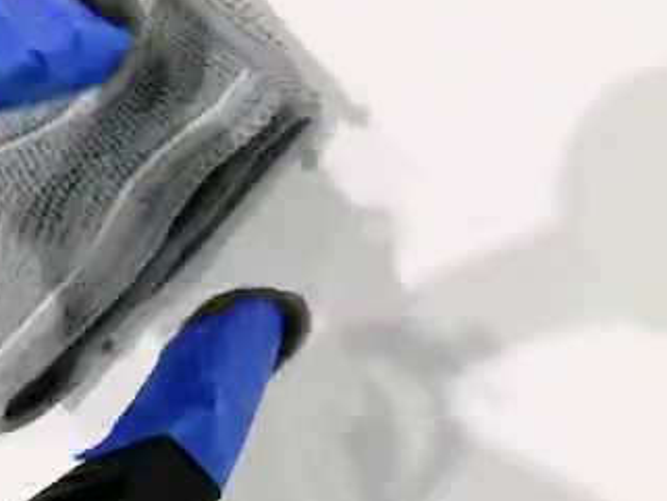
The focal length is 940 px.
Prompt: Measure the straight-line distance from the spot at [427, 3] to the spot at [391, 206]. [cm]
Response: My estimate is 3.8 cm.

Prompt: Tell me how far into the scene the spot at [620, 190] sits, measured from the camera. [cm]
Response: Depth: 16.1 cm.

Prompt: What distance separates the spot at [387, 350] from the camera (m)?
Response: Depth: 0.182 m.

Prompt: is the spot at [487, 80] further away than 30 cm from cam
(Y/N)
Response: N

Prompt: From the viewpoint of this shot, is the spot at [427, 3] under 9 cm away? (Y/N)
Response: N

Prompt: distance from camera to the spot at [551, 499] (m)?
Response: Approximately 0.180 m.

